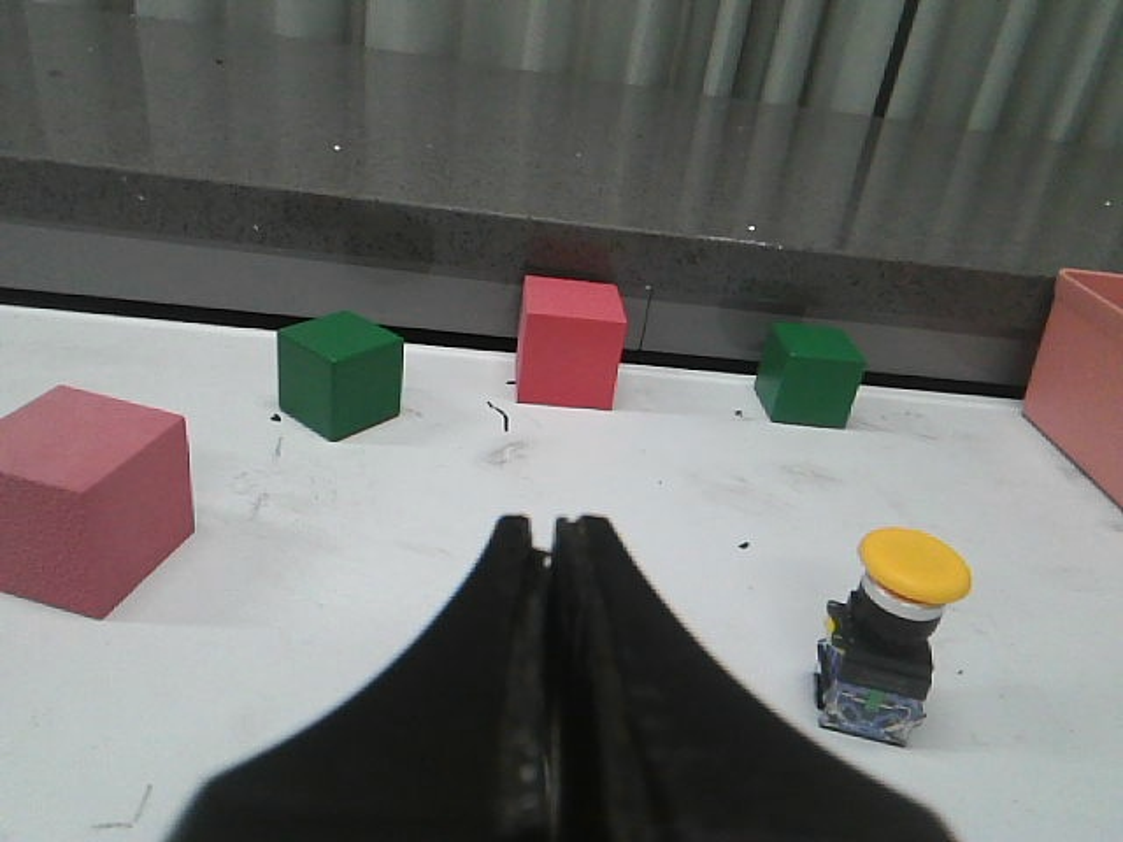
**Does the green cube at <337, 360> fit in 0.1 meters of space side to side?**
yes

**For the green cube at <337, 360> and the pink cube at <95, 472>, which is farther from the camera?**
green cube

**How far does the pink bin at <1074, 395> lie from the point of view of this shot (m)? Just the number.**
0.540

